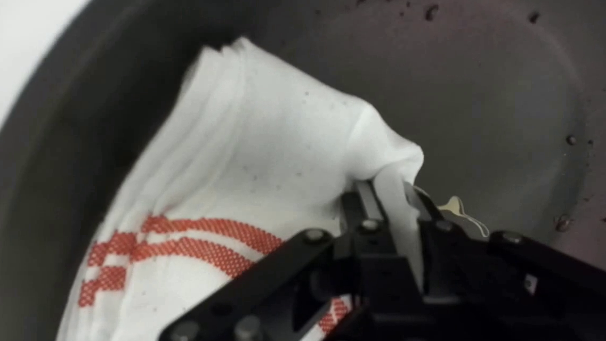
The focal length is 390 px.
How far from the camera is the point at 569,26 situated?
164 mm

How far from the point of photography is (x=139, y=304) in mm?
154

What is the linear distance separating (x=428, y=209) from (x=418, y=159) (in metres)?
0.027

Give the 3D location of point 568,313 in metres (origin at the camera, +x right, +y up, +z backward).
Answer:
(0.072, -0.039, -0.106)

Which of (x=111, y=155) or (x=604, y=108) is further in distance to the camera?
(x=604, y=108)

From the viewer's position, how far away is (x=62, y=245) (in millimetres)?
162

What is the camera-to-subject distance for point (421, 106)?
166 millimetres

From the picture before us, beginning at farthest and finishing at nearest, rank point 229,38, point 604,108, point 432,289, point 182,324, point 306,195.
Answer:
point 604,108, point 306,195, point 229,38, point 432,289, point 182,324

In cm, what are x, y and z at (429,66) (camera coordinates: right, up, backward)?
(5.2, 4.3, -15.8)

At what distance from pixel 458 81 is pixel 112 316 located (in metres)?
0.169

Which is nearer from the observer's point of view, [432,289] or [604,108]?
[432,289]

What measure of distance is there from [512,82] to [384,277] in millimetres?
123

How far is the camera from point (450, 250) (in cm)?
11.6

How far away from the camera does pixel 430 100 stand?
166mm

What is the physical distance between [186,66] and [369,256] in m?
0.096

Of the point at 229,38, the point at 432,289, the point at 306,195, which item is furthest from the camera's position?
the point at 306,195

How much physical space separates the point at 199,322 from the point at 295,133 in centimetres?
8.3

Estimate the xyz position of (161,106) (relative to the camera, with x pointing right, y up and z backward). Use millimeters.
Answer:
(-55, 25, -153)

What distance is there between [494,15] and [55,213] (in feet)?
0.628

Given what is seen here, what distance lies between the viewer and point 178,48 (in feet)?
0.463

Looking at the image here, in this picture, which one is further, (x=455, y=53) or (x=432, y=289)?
(x=455, y=53)

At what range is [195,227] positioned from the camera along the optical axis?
0.156 m

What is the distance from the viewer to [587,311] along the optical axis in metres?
0.102
